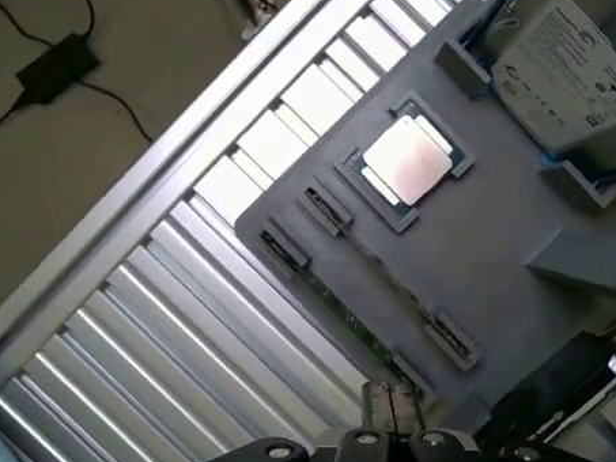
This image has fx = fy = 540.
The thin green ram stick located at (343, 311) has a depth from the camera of 32 cm.
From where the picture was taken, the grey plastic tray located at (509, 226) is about 32 cm away.
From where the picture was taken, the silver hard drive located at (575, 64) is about 22 cm away.
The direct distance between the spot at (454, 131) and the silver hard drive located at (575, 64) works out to 10 cm.
